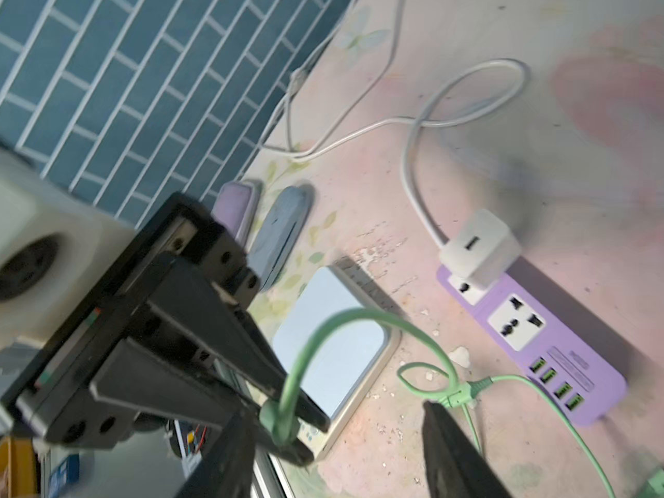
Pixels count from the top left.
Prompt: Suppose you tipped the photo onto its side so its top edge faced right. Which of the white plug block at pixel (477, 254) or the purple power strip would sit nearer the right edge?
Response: the white plug block

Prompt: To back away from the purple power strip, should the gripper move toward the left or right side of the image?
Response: left

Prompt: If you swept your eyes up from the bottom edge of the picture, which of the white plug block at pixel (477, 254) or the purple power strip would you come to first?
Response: the purple power strip

